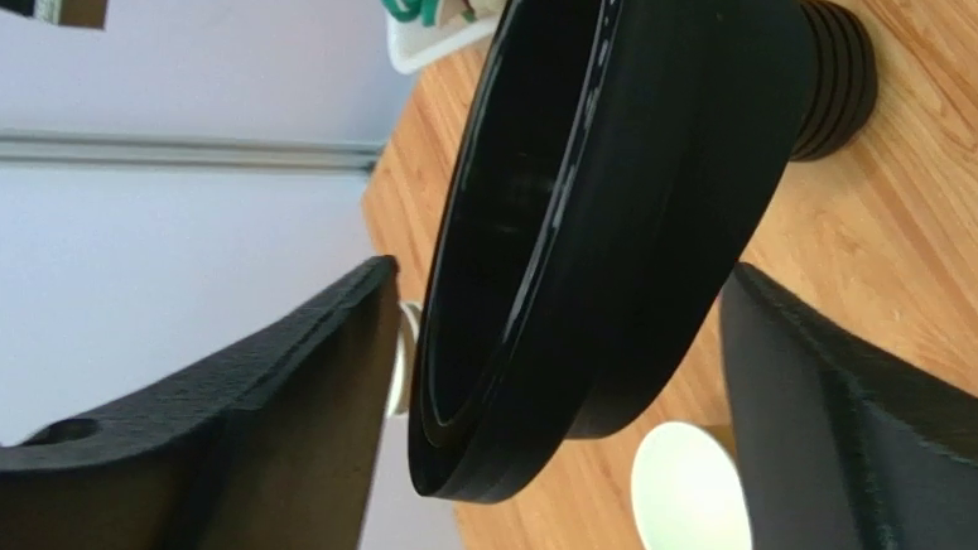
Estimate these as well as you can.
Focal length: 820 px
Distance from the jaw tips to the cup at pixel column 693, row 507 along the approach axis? Roughly 7.5 centimetres ahead of the tips.
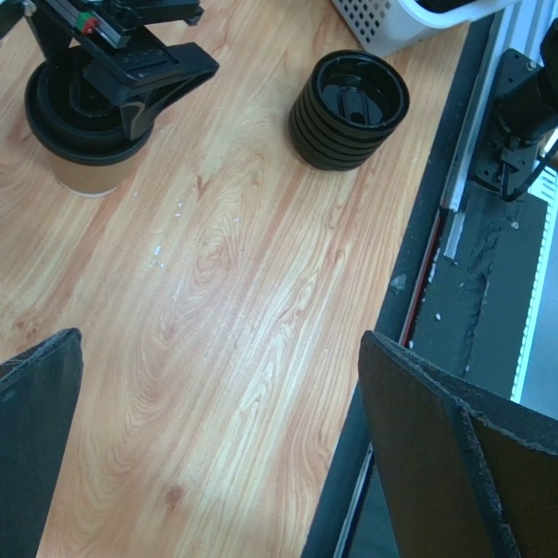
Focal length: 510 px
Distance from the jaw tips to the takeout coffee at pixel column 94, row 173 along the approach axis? Roughly 21.6 centimetres ahead of the tips.
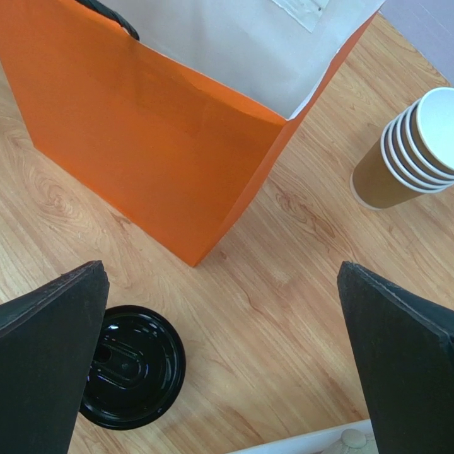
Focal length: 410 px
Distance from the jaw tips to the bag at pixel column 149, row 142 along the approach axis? Roughly 11.9 centimetres ahead of the tips.
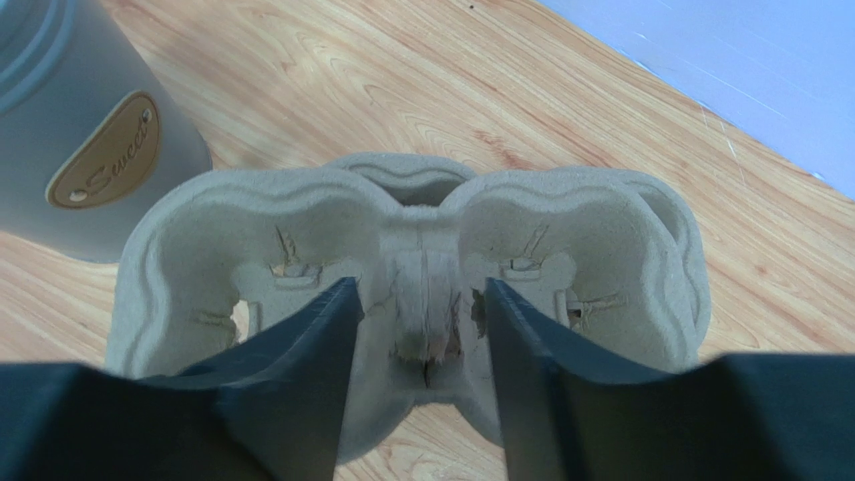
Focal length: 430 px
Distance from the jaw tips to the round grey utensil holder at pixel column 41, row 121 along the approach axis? Roughly 3.7 centimetres ahead of the tips.
